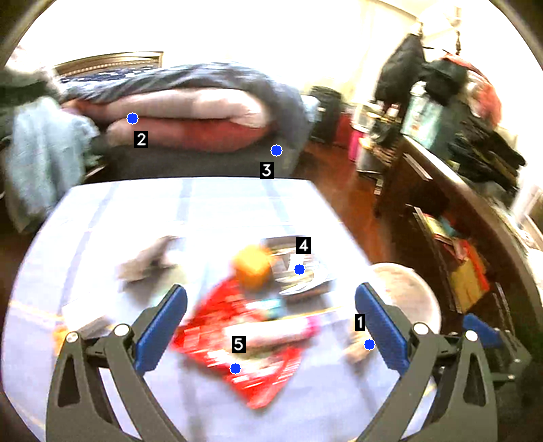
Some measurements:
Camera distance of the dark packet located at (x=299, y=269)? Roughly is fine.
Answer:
0.23 m
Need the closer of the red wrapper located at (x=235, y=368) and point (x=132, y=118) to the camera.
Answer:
the red wrapper located at (x=235, y=368)
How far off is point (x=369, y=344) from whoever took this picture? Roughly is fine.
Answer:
0.17 m
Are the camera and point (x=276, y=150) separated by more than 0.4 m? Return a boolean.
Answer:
true
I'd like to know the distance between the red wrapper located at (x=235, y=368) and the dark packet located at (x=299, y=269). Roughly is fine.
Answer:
0.13 m
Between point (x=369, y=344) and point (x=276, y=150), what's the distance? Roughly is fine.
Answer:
0.50 m
